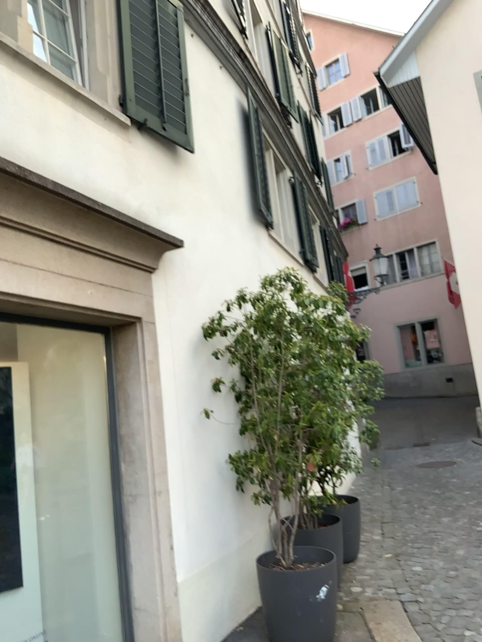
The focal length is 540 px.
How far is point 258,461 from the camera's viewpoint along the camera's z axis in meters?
3.90

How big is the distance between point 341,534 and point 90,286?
2.91 metres

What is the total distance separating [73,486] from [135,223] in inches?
71.5

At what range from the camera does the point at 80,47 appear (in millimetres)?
3764

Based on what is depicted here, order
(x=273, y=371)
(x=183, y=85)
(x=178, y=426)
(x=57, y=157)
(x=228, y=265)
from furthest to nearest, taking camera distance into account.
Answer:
(x=228, y=265)
(x=183, y=85)
(x=273, y=371)
(x=178, y=426)
(x=57, y=157)

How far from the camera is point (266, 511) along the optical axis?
461 cm

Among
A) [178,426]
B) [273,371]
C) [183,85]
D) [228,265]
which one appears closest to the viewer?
[178,426]

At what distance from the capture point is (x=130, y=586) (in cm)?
327

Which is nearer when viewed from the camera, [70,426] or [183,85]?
[70,426]

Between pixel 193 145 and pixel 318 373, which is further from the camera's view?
pixel 193 145

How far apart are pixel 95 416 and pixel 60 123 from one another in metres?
1.85

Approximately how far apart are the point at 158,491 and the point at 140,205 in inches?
73.4

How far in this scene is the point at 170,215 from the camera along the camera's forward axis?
4.07 meters

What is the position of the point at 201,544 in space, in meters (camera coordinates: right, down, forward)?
(-0.28, 1.53, 3.67)

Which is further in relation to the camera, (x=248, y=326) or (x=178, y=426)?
(x=248, y=326)

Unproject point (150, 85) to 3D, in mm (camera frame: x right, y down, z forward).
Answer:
(-681, -1746, 4016)

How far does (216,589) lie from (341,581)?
119cm

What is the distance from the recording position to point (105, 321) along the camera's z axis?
3.33m

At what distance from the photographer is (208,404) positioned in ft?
13.5

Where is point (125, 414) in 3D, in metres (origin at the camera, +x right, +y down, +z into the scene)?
(-0.74, 0.60, 3.42)

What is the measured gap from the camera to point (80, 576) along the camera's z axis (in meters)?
3.51

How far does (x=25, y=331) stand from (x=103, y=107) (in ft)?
5.40

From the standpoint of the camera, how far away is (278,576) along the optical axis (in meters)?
3.41
